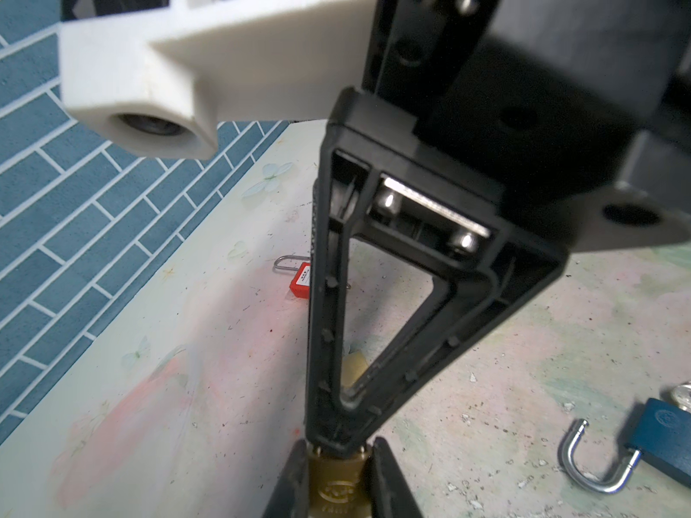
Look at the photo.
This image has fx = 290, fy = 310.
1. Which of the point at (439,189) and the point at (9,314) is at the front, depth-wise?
the point at (439,189)
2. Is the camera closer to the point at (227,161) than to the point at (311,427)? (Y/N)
N
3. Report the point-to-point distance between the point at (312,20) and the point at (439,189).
1.8 inches
